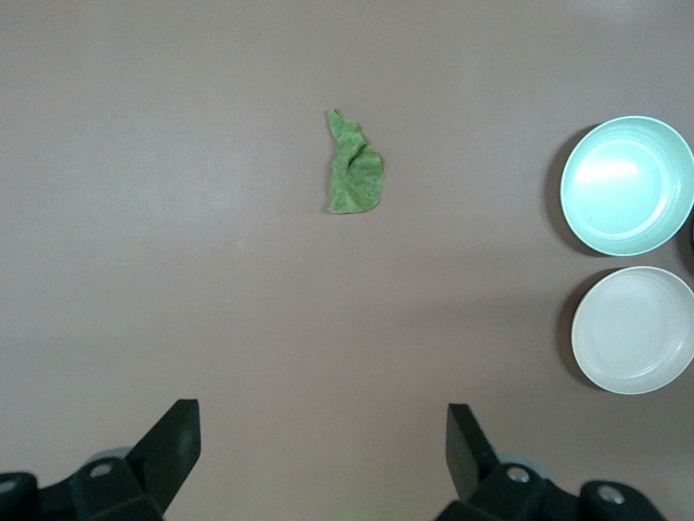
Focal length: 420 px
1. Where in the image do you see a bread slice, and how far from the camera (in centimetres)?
No bread slice in view, so I can't say.
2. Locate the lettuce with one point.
(355,165)
